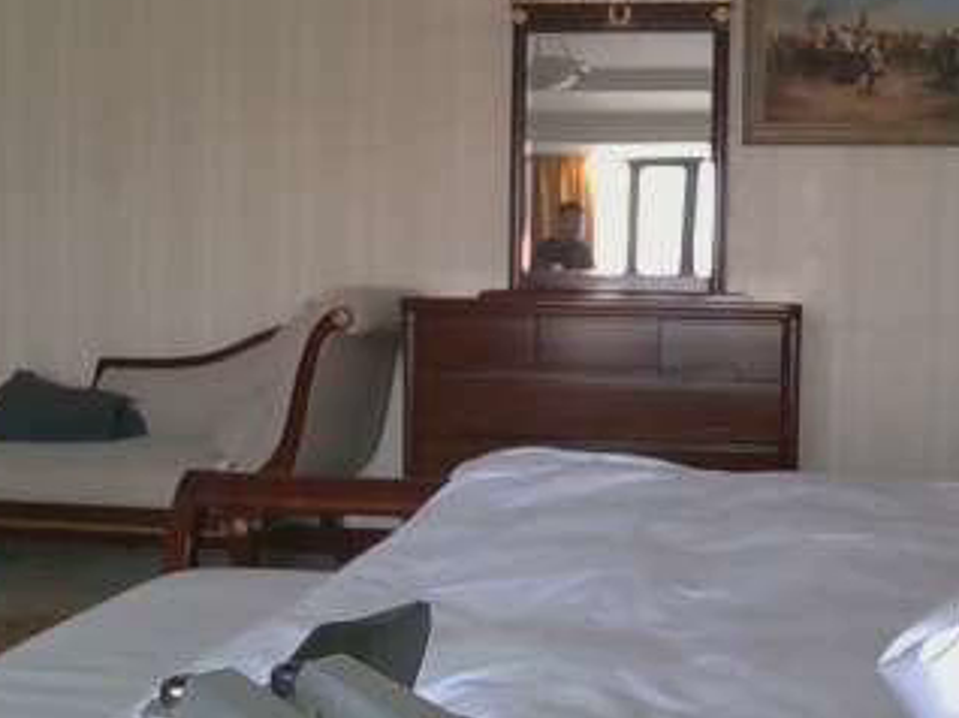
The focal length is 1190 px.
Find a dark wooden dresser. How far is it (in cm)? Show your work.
Pixel: (689, 381)
Endpoints: (405, 386), (797, 386)
Span in the image = 797 - 405 = 392 px
Actual span ~ 109.1 cm
Depth = focal length * actual span / span in the image = 1190 * 109.1 / 392 = 331.2 cm
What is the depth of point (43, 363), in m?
3.882
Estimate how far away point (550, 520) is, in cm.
136.4
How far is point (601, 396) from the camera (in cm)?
328.6
